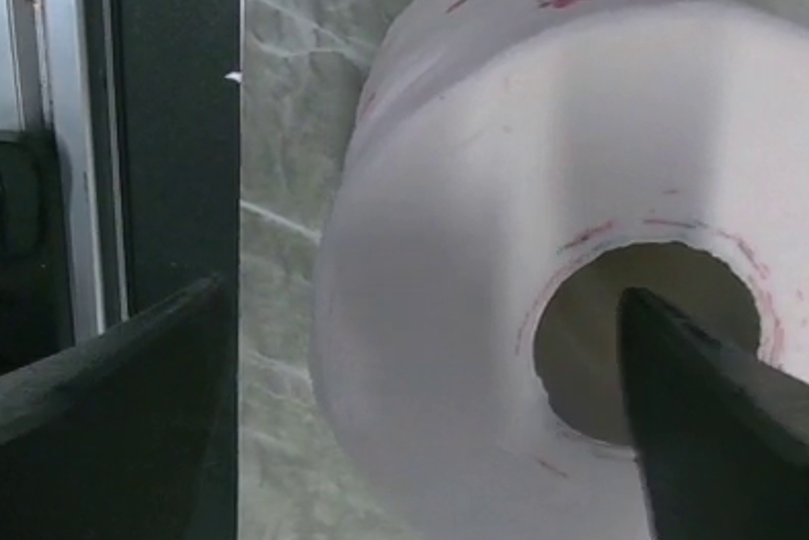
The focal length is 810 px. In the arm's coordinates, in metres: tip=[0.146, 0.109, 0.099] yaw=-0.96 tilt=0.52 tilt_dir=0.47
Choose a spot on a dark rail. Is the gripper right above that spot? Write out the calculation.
Dark rail: pixel (161, 17)
Where the gripper would land: (423, 299)
Offset right in the image ≈ -0.071 m
Offset up in the image ≈ 0.039 m
Image right, in the arm's axes = (cos(yaw), sin(yaw)) = (cos(-0.96), sin(-0.96)) = (0.574, -0.819)
Image up, in the arm's axes = (-sin(yaw), cos(yaw)) = (0.819, 0.574)
Move = offset right · image right + offset up · image up = -0.071 · (0.574, -0.819) + 0.039 · (0.819, 0.574) = (-0.009, 0.081) m
New position = tip + move = (0.146, 0.109) + (-0.009, 0.081) = (0.137, 0.190) m
Length of the move = √((-0.009)² + 0.081²) = 0.081 m
Lined up (within 0.02 m)? 0.081 ≥ 0.02, so no
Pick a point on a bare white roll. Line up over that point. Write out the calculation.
Bare white roll: pixel (623, 220)
Where the gripper would land: (423, 299)
Offset right in the image ≈ 0.028 m
Offset up in the image ≈ 0.027 m
Image right, in the arm's axes = (cos(yaw), sin(yaw)) = (cos(-0.96), sin(-0.96)) = (0.574, -0.819)
Image up, in the arm's axes = (-sin(yaw), cos(yaw)) = (0.819, 0.574)
Move = offset right · image right + offset up · image up = 0.028 · (0.574, -0.819) + 0.027 · (0.819, 0.574) = (0.038, -0.007) m
New position = tip + move = (0.146, 0.109) + (0.038, -0.007) = (0.184, 0.102) m
Length of the move = √(0.038² + (-0.007)²) = 0.039 m
Already lined up (within 0.02 m)? 0.039 ≥ 0.02, so no
